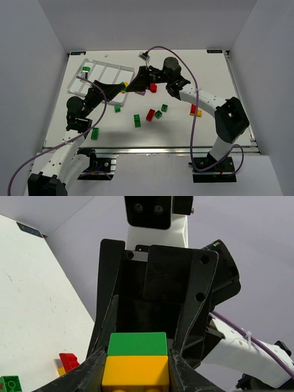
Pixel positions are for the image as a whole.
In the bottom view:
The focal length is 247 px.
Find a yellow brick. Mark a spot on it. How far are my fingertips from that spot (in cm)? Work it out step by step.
Where the fingertips would meet: pixel (138, 353), depth ≈ 14.9 cm
Yellow brick: pixel (137, 386), depth ≈ 11.6 cm
Ahead = object depth - fingertip depth = 11.6 - 14.9 = -3.3 cm
Right of the fingertips ≈ 0.0 cm
Down from the fingertips ≈ 1.2 cm
Total distance = sqrt(ahead^2 + right^2 + down^2) = sqrt((-3.3)^2 + 0.0^2 + 1.2^2) = 3.5 cm
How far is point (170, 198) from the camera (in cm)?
19.8
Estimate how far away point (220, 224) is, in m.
0.777
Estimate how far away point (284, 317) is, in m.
0.753
